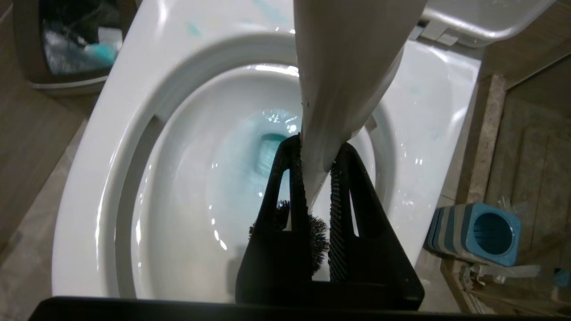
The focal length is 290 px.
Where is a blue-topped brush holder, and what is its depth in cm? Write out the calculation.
Position in the image: (474, 231)
Endpoints: (468, 259), (483, 204)
Size in pixels = sqrt((483 - 468)^2 + (259 - 204)^2) = 57 px
Actual size ≈ 11.4 cm
Distance = focal length * actual size / size in pixels = 290 * 11.4 / 57 = 58.0 cm
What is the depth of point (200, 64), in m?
0.346
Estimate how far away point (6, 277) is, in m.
0.626
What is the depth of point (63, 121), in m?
0.667
